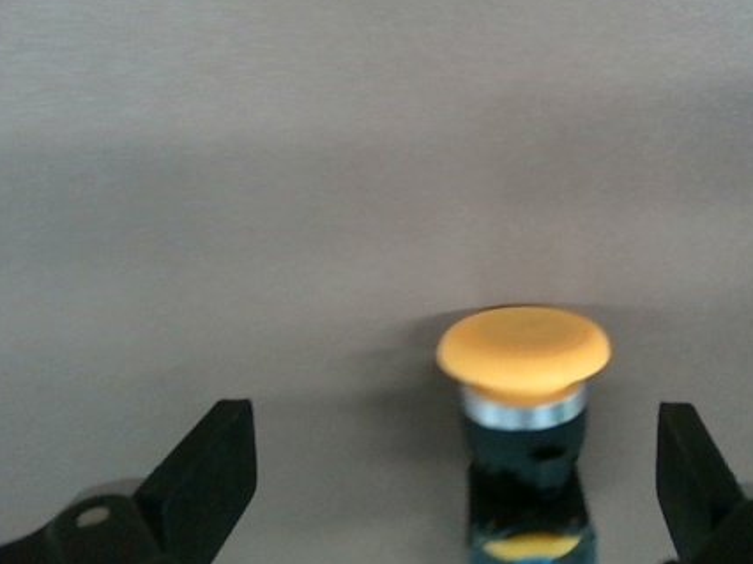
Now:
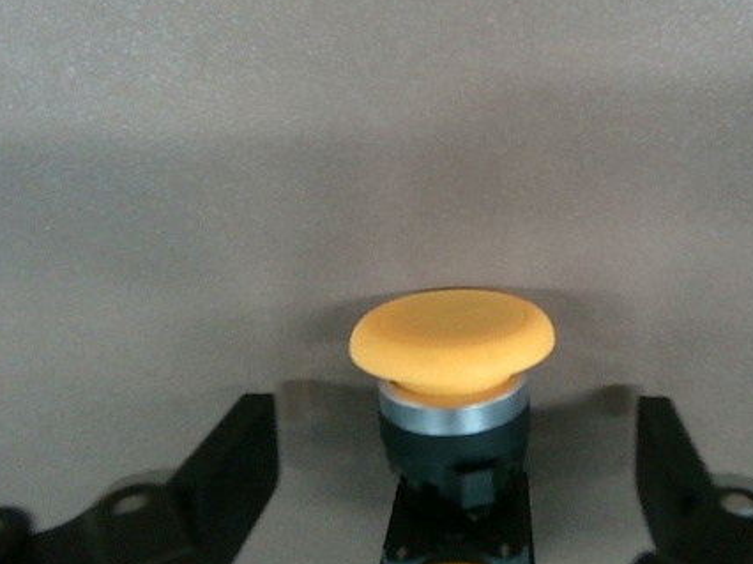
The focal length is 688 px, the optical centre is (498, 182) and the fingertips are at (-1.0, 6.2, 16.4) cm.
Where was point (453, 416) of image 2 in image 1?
[526, 414]
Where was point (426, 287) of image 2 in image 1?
[491, 302]
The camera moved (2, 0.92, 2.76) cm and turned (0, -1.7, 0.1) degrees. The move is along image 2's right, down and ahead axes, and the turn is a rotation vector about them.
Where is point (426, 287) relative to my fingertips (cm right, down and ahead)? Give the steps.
In image 1: (491, 302)
Lens distortion: small
Without the rotation = (491, 302) rotated by (0, 1.7, -0.1) degrees = (512, 302)
Disparity in x = 512 - 426 = 86 px
Pixels from centre = 512 - 498 = 14 px
Depth = (focal length * move right - pixels from centre * move ahead) / disparity = (688 * 2 - 14 * 2.76) / 86 = (1376 - 38.64) / 86 = 1337.36 / 86 = 15.6 cm
Right of the camera = (x - centre x) * depth / focal length = (426 - 498) * 15.6 / 688 = -1.6 cm
Down from the camera = (y - centre y) * depth / focal length = (287 - 182) * 15.6 / 688 = 2.4 cm
From the fingertips = (right, down, depth) - fingertips = (-1.6, 2.4, 15.6) - (-1.0, 6.2, 16.4) = (-0.6, -3.8, -0.8) cm
Between the fingers? no
